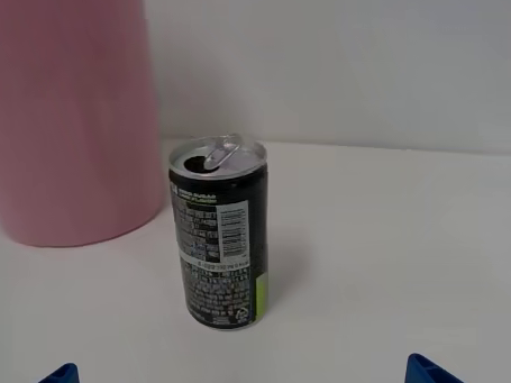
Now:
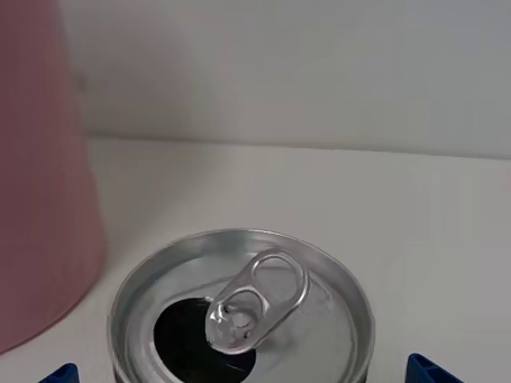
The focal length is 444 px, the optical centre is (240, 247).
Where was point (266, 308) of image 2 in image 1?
[227, 155]
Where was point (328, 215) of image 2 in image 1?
[316, 184]
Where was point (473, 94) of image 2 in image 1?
[430, 107]
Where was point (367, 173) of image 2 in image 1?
[352, 162]
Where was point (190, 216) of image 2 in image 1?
hidden
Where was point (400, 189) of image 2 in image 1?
[372, 171]
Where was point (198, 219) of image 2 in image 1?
hidden
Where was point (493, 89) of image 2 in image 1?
[445, 103]
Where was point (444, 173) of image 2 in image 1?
[409, 163]
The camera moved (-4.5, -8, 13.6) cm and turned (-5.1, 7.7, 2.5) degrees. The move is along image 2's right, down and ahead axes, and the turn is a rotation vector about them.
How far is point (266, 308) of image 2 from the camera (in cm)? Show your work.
Match in image 1: (227, 155)
Lens distortion: small
Corrected for the turn = (227, 155) rotated by (5.1, -7.7, -2.5) degrees = (161, 113)
Shift in y = 113 − 308 = -195 px
Pixels from centre = 113 − 247 = -134 px
Depth = (focal length × move down − pixels from centre × move ahead) ÷ shift = (444 × (-8) − (-134) × 13.6) ÷ (-195) = (-3552 − (-1822.4)) ÷ (-195) = -1729.6 ÷ (-195) = 8.9 cm
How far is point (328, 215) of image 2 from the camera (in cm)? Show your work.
Match in image 1: (316, 184)
Lens distortion: small
Corrected for the turn = (316, 184) rotated by (5.1, -7.7, -2.5) degrees = (253, 142)
Shift in x = 253 − 328 = -75 px
Pixels from centre = 253 − 240 = 13 px
Depth = (focal length × move right − pixels from centre × move ahead) ÷ shift = (444 × (-4.5) − 13 × 13.6) ÷ (-75) = (-1998 − 176.8) ÷ (-75) = -2174.8 ÷ (-75) = 29.0 cm
